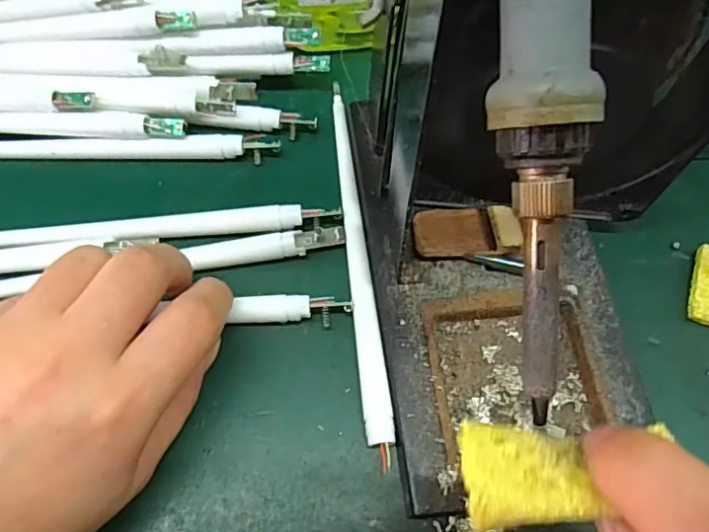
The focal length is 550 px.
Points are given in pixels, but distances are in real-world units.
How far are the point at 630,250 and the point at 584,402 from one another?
8.4 centimetres

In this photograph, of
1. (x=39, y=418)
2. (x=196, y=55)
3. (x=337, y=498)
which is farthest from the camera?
(x=196, y=55)

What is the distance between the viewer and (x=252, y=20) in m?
0.28

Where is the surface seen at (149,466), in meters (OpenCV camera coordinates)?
(-0.074, 0.073, 0.198)

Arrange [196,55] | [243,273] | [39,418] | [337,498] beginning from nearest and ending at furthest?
[39,418], [337,498], [243,273], [196,55]

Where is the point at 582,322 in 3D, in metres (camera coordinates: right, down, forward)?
(0.096, 0.024, 0.230)

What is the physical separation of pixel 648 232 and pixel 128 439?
0.24 meters

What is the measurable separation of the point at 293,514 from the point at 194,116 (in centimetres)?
19.0

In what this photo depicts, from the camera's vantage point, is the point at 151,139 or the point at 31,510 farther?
the point at 151,139

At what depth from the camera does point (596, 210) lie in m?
0.25

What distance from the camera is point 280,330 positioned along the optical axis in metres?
0.24

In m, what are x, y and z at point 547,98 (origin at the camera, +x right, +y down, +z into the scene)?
(0.038, -0.033, 0.108)

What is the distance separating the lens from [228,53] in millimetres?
281

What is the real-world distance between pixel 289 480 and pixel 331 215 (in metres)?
0.12

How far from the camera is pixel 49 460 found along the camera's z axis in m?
0.16

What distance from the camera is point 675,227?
267 millimetres

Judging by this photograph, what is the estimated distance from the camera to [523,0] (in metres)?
0.11

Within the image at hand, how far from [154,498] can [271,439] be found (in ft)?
0.16

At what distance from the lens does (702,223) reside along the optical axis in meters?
0.27

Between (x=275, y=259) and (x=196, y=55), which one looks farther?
(x=196, y=55)

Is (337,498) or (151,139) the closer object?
(337,498)

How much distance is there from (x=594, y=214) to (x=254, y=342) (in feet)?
0.54

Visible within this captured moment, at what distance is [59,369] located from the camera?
0.17 metres
